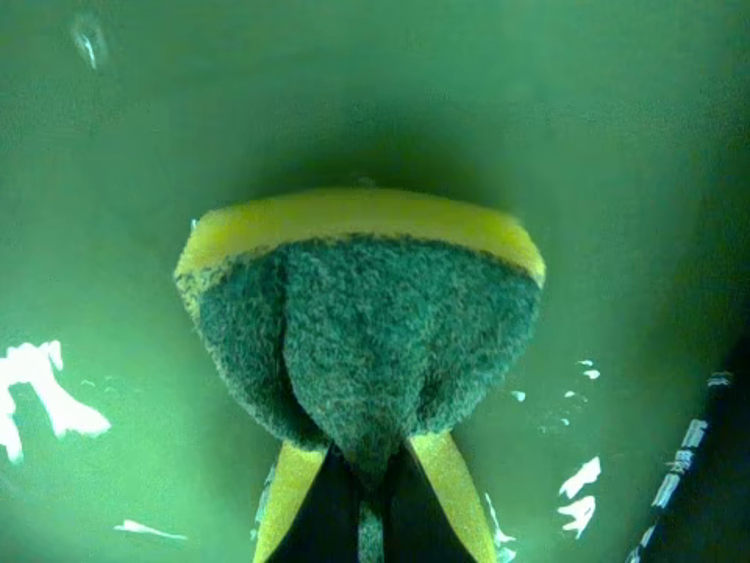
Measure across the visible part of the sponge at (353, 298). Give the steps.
Physical span ≈ 4.6 cm
Edge pixels: (281, 438), (408, 193)
Span in the image = sqrt((408 - 281)^2 + (438 - 193)^2) = 276 px
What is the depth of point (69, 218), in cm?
9.5
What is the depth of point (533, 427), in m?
0.11
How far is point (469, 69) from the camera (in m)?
0.08
